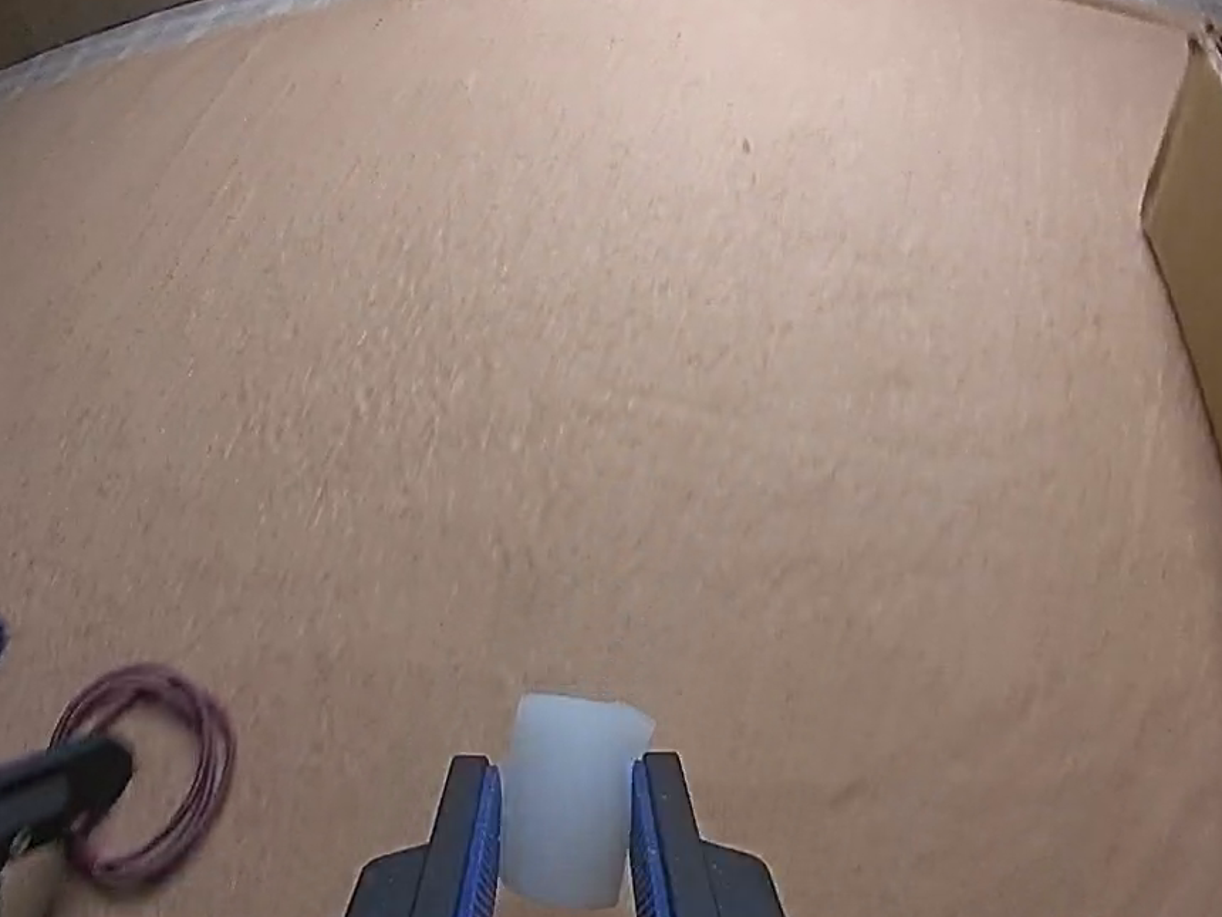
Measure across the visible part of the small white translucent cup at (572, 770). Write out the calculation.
Physical size ≈ 3.1 cm
Endpoints: (545, 904), (587, 698)
Apparent size = sqrt((587 - 545)^2 + (904 - 698)^2) = 210 px
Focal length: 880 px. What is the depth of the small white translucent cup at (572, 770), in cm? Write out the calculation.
Distance = focal length * physical size / apparent size = 880 * 3.1 / 210 = 13.0 cm
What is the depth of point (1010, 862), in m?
0.14
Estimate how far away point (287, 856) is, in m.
0.17
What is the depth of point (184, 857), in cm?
16.9
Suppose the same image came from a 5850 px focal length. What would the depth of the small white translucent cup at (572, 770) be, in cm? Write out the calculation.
Distance = focal length * physical size / apparent size = 5850 * 3.1 / 210 = 86.4 cm
